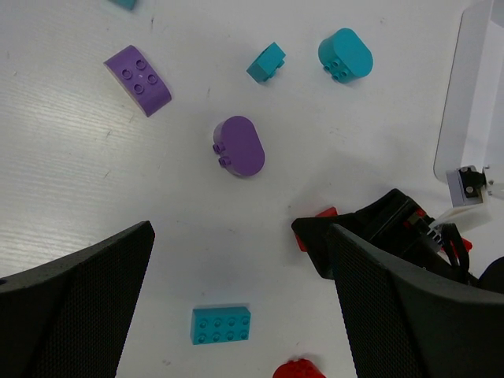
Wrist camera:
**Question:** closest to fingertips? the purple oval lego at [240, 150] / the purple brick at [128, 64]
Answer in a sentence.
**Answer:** Relative to the fingertips, the closer of the purple oval lego at [240, 150] and the purple brick at [128, 64] is the purple oval lego.

